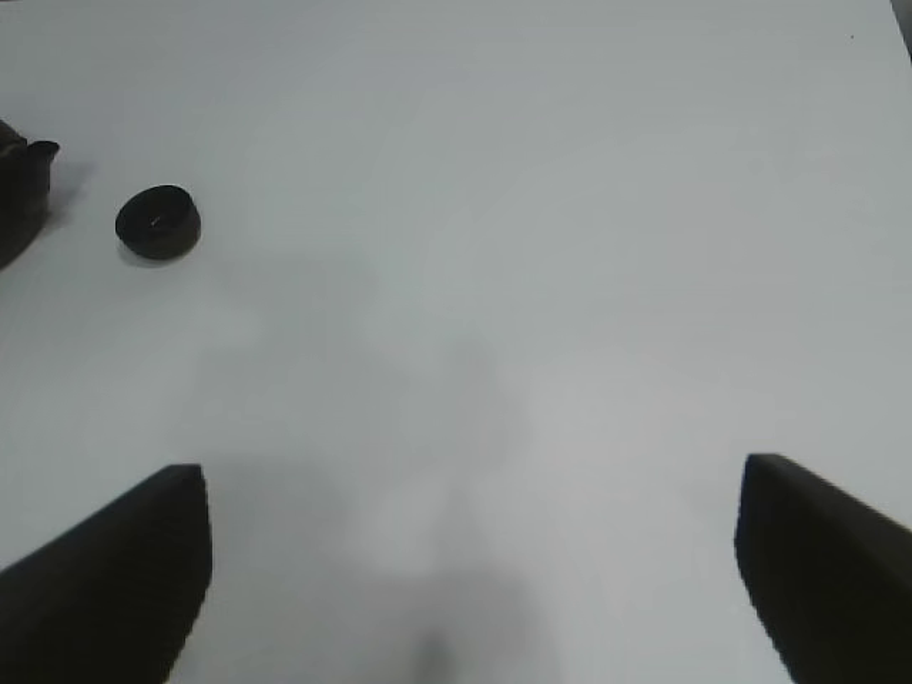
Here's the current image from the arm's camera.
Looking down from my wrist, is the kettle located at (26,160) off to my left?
yes

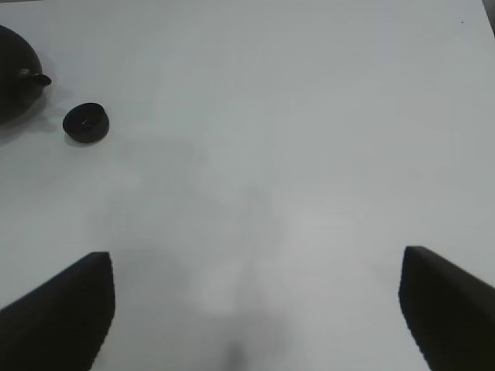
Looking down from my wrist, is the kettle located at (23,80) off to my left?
yes

